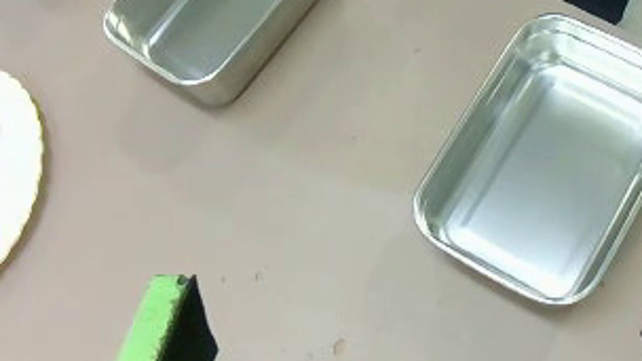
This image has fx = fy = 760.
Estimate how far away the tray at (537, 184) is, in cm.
51.2
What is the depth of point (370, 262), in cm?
51.7
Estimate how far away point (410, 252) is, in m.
0.52
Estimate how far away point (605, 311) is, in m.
0.48
